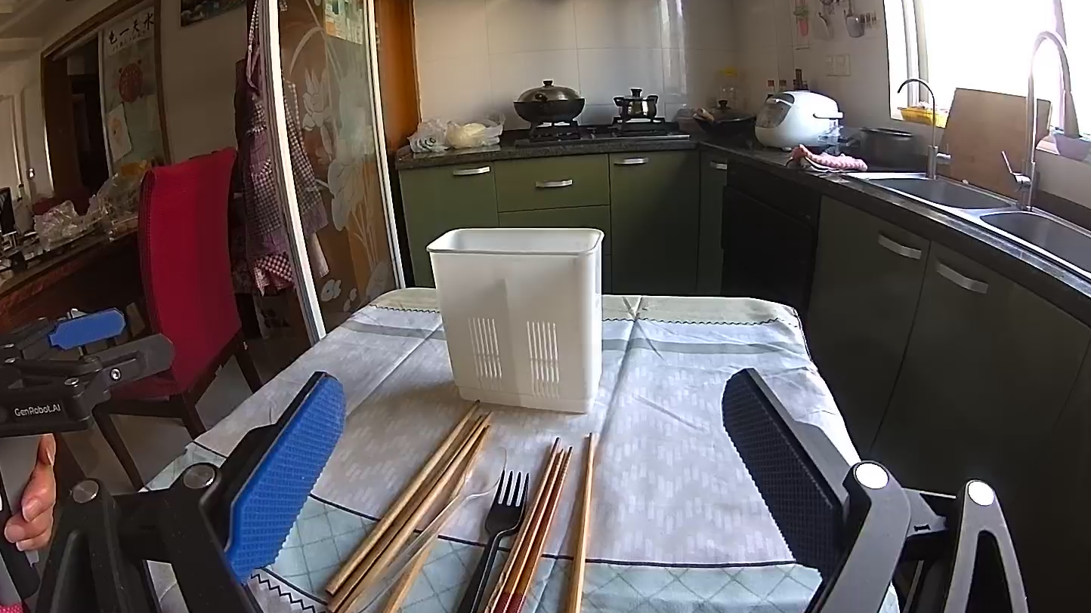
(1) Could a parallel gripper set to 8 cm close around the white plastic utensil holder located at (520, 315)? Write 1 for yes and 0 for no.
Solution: 0
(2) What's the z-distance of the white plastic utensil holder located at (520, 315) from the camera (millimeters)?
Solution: 381
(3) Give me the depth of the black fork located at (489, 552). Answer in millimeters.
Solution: 258
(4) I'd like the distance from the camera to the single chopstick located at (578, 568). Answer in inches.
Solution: 9.5
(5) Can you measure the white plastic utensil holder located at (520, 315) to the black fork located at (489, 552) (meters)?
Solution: 0.190
